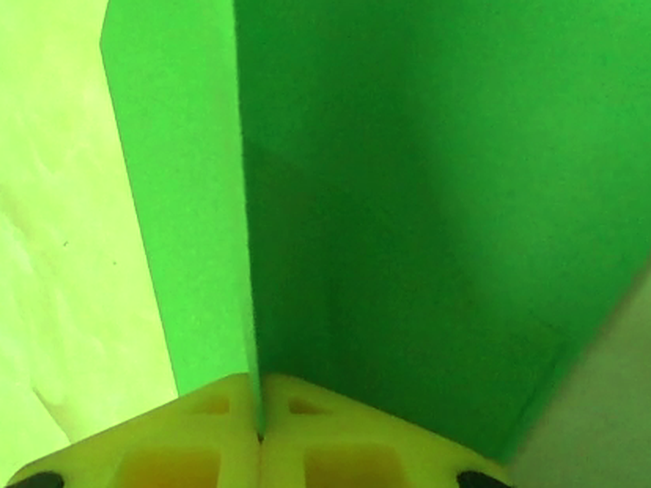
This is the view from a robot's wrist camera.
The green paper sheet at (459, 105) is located 5.3 cm from the end effector's fingertips.
